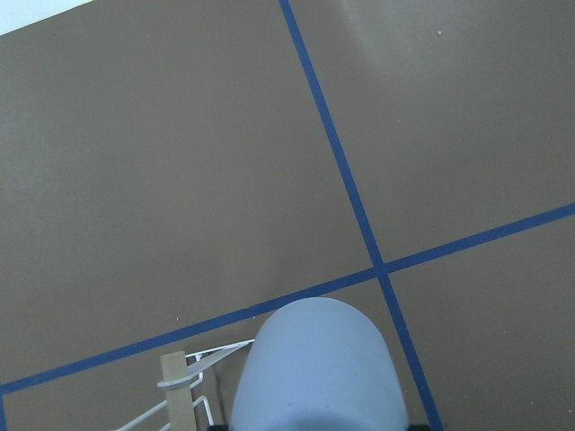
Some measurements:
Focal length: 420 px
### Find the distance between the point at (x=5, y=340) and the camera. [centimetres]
about 42.7 centimetres

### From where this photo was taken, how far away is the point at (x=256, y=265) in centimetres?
about 41.0 centimetres

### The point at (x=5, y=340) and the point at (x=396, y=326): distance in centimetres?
about 39.4 centimetres

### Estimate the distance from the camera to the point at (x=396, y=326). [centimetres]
about 38.4 centimetres

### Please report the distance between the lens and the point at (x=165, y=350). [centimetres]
about 40.5 centimetres

